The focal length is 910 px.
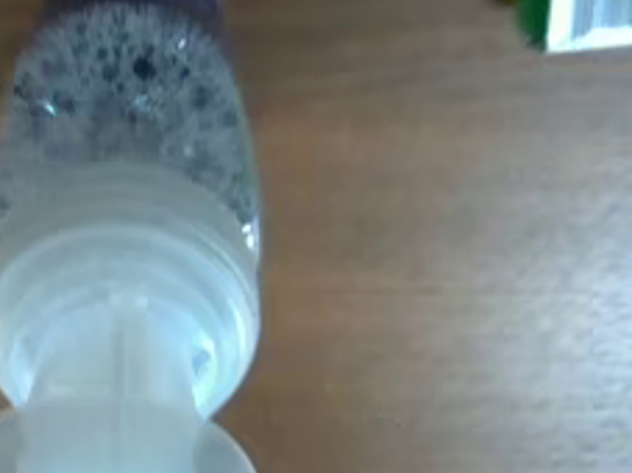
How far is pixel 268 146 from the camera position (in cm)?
25.4

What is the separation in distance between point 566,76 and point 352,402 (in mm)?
120

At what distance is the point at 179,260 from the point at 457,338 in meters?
0.19

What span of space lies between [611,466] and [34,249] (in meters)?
0.27

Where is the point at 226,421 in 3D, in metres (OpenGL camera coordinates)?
(-0.030, -0.061, -0.300)

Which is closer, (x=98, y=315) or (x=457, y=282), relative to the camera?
(x=98, y=315)

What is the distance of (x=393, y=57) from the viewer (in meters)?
0.25

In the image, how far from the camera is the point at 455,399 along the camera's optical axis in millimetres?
307

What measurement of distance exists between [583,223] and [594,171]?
0.02m

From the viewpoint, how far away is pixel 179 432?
3.88 inches

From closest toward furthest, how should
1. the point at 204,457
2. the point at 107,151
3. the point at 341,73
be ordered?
the point at 204,457
the point at 107,151
the point at 341,73

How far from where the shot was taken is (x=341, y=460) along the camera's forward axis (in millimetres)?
314

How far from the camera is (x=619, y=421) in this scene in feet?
1.05

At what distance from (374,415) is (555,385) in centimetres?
5.8

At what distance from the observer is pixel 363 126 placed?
0.26 meters

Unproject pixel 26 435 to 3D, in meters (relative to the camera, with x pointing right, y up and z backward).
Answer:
(-0.031, -0.021, -0.092)

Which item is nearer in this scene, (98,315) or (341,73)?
(98,315)

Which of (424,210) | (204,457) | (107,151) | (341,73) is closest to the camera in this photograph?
(204,457)

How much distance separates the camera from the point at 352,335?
289mm

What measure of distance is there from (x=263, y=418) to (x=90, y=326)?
200mm

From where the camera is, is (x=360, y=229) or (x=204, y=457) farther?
(x=360, y=229)

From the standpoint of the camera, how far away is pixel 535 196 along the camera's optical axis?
274 mm

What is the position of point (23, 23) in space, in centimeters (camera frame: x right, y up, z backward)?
(-7.6, 5.6, -22.6)
